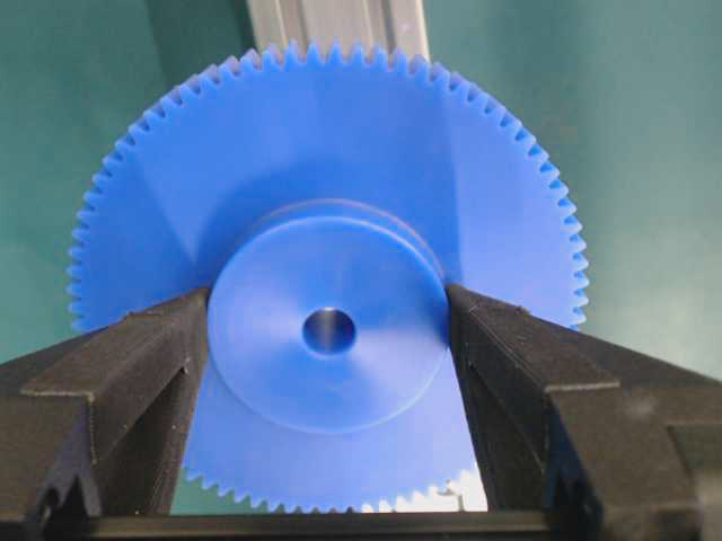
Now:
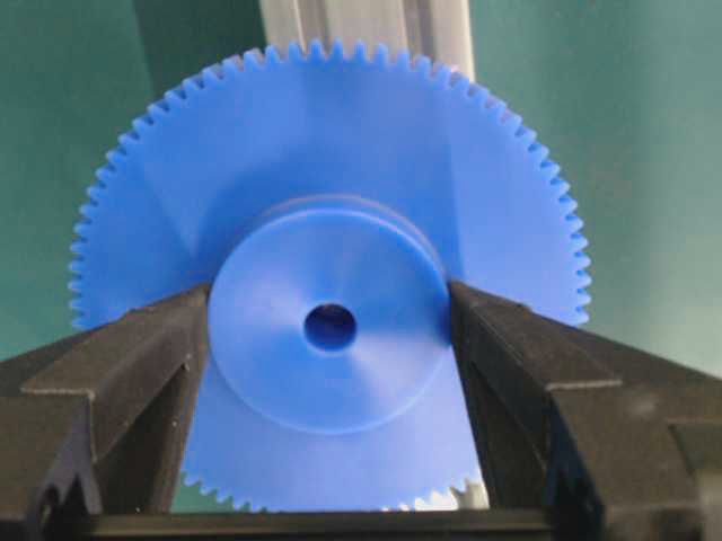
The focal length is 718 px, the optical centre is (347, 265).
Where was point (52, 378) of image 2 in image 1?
on the gripper
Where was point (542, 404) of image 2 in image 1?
on the gripper
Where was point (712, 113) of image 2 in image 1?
[635, 77]
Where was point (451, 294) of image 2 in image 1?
moved
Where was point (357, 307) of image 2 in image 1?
moved
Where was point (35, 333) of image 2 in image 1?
[61, 291]
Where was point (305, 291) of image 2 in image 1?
moved
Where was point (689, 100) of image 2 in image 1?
[615, 67]
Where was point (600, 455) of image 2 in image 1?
on the gripper
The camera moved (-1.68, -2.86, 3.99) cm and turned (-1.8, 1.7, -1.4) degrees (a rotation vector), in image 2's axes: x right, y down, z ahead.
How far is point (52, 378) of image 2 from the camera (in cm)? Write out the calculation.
Match in image 1: it moves with the camera, so can't triangulate
Depth ≈ 10.2 cm
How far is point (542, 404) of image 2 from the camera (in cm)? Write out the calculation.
Match in image 1: it moves with the camera, so can't triangulate
Depth ≈ 9.7 cm
